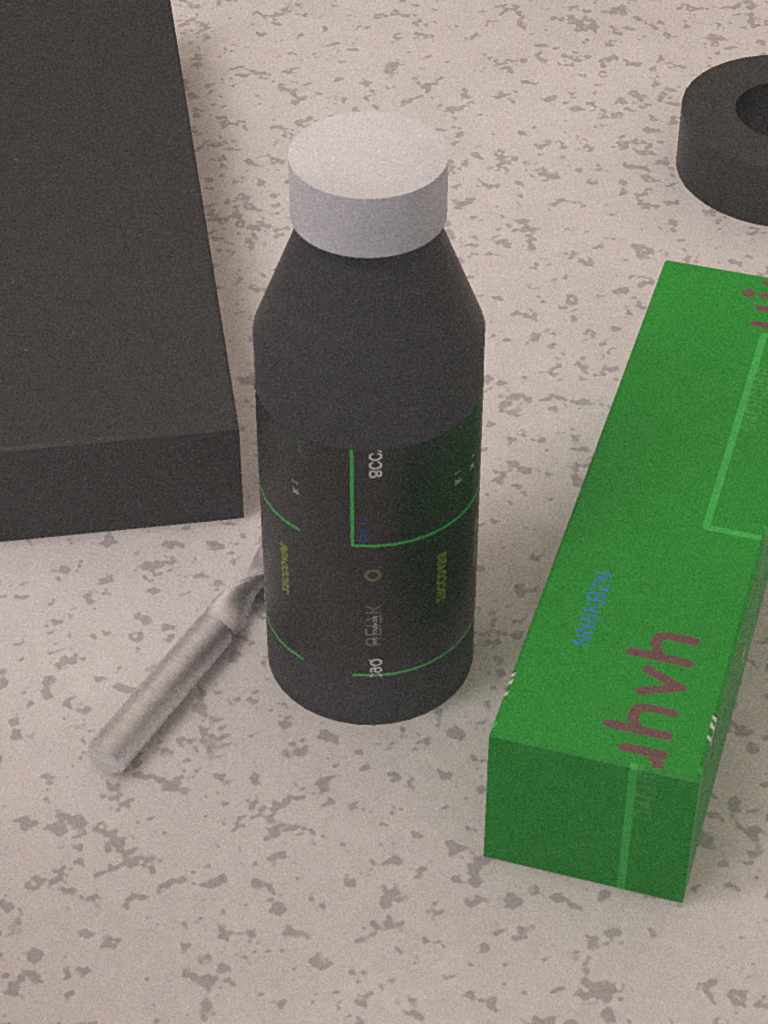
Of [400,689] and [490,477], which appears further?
[490,477]

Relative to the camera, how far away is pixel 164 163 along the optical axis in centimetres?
60.7

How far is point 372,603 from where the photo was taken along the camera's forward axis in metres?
0.469

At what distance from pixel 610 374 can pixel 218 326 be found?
10.4cm

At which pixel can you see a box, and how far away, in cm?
(645,606), 46.7 cm

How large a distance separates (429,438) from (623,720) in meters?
0.067

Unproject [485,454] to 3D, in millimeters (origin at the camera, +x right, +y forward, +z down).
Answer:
(25, 561, -14)

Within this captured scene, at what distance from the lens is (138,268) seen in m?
0.571

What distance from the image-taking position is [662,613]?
1.526 ft

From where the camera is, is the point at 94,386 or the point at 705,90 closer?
the point at 94,386

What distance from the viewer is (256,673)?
50.5 centimetres

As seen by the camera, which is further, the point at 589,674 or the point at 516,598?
the point at 516,598

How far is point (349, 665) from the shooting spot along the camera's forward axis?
1.579 feet

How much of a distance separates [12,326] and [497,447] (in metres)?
0.122

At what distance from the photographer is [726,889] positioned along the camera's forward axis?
18.08 inches

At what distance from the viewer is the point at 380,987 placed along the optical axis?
44.1cm

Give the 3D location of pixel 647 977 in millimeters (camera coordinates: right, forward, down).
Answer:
(51, 443, 91)

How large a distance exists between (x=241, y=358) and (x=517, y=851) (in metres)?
0.181
